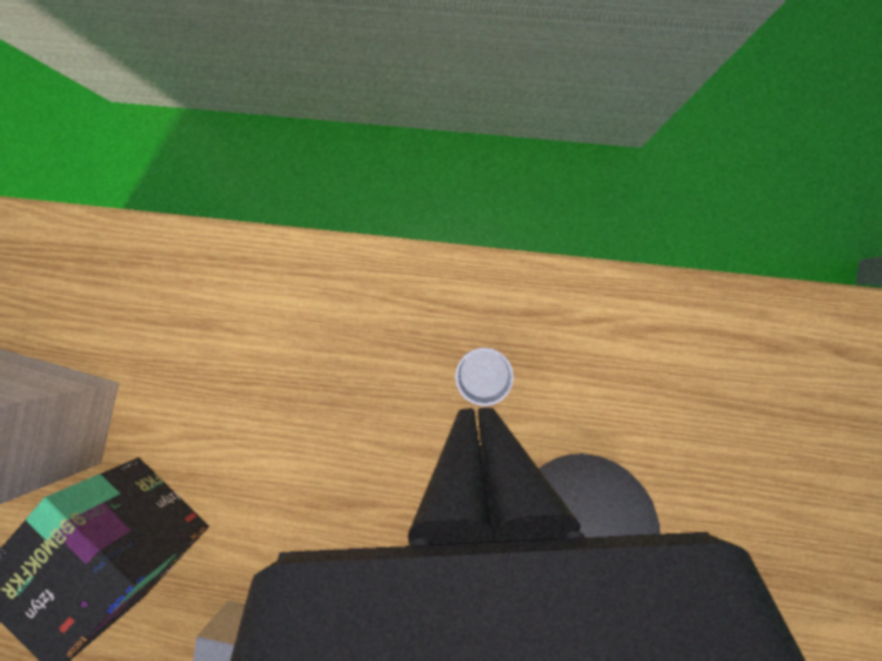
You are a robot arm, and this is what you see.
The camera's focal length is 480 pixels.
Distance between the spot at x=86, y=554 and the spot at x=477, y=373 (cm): 20.7 cm
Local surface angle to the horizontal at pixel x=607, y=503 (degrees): 38°
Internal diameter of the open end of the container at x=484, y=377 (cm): 2.8 cm
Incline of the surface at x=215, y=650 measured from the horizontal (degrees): 1°
